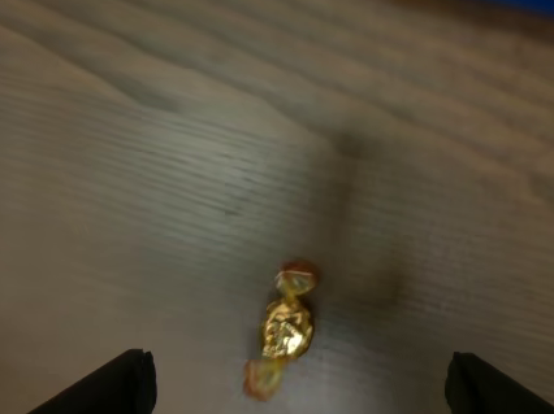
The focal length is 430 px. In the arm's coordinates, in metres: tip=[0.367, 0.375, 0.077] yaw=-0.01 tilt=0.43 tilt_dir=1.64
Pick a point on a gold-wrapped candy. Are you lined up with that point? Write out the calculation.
Gold-wrapped candy: pixel (289, 323)
Spot straight below the gripper: (315, 281)
Gap right in the image ~ -0.010 m
Gap up in the image ~ -0.016 m
Image right, in the arm's axes = (cos(yaw), sin(yaw)) = (cos(-0.01), sin(-0.01)) = (1.000, -0.010)
Image up, in the arm's axes = (-sin(yaw), cos(yaw)) = (0.010, 1.000)
Move = gap right * image right + gap up * image up = -0.010 * (1.000, -0.010) + (-0.016) * (0.010, 1.000) = (-0.010, -0.016) m
New position = tip + move = (0.367, 0.375) + (-0.010, -0.016) = (0.357, 0.359) m
Length of the move = sqrt((-0.010)**2 + (-0.016)**2) = 0.019 m
Lined up (within 0.02 m)? 0.019 < 0.02, so yes
